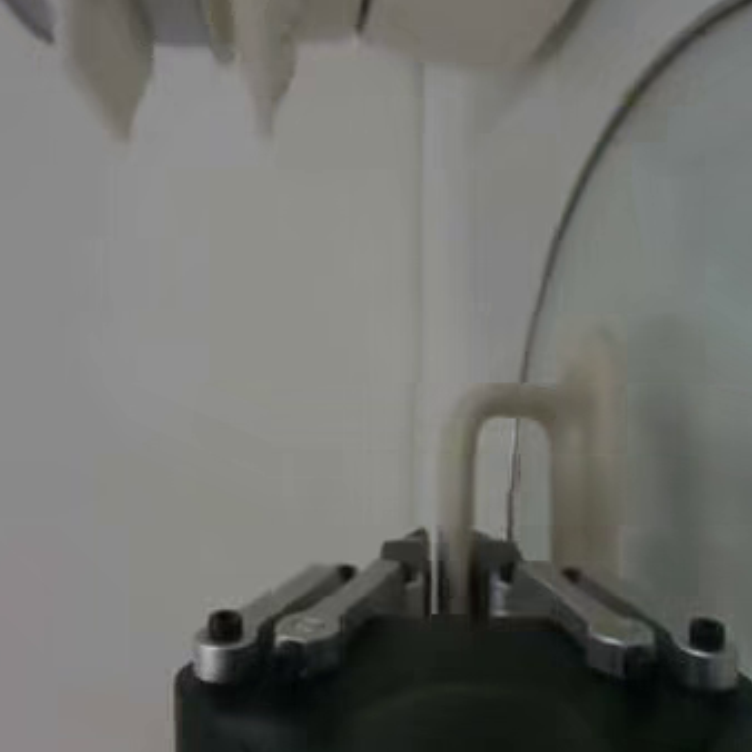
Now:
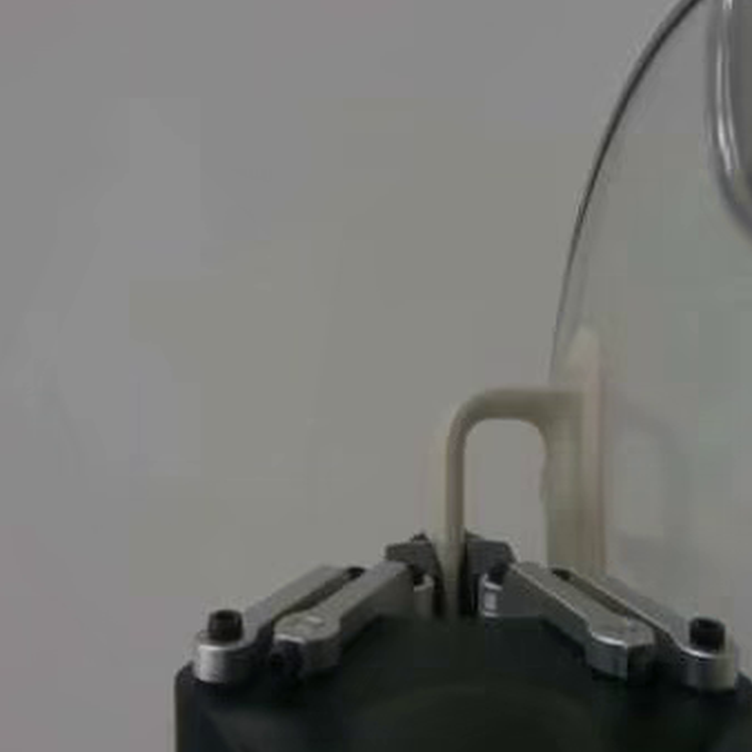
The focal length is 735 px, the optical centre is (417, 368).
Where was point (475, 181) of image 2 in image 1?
[21, 94]
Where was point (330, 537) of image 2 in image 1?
out of view
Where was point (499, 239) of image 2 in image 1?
[48, 151]
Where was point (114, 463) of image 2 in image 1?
out of view
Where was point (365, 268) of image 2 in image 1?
out of view
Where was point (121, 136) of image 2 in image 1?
out of view
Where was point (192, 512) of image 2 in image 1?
out of view
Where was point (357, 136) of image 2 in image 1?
out of view
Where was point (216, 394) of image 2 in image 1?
out of view
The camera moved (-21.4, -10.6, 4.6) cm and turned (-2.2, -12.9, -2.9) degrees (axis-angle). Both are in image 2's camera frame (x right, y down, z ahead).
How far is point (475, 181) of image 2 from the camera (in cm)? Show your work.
In image 1: (21, 94)
Lens distortion: small
Corrected for the turn = (21, 94) rotated by (2.2, 12.9, 2.9) degrees = (224, 72)
Shift in x = 224 - 475 = -251 px
Pixels from centre = 224 - 417 = -193 px
Depth = (focal length * move right - pixels from centre * move ahead) / shift = (735 * (-21.4) - (-193) * 4.6) / (-251) = (-15729 - (-887.8)) / (-251) = -14841.2 / (-251) = 59.1 cm
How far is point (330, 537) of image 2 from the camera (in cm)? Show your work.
In image 1: out of view, so can't triangulate
Depth by eye: about 58.9 cm
